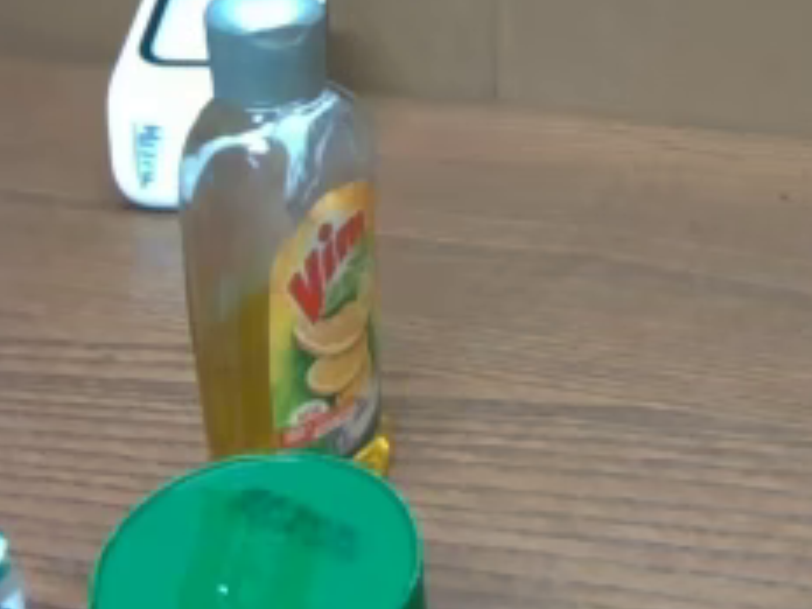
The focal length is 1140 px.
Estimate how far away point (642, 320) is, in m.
0.462
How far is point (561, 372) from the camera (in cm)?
42.7
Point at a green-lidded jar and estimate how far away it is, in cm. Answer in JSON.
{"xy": [253, 600], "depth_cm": 21.8}
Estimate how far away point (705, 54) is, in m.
0.626
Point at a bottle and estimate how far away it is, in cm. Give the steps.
Location: (278, 155)
Edges: (182, 235), (371, 224)
Size in the image = sqrt((371 - 182)^2 + (235 - 224)^2) = 189 px
Real size ≈ 5.1 cm
Distance from the camera = focal length * real size / size in the image = 1140 * 5.1 / 189 = 30.8 cm
